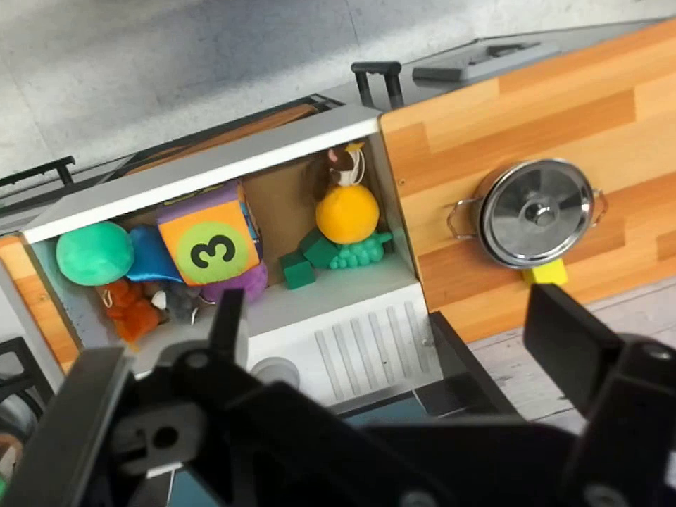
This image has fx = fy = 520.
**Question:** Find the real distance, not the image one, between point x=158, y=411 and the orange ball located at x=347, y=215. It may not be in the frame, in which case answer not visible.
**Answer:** 400mm.

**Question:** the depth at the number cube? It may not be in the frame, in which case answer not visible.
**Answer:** 457mm.

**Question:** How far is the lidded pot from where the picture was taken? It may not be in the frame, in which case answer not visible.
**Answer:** 439mm.

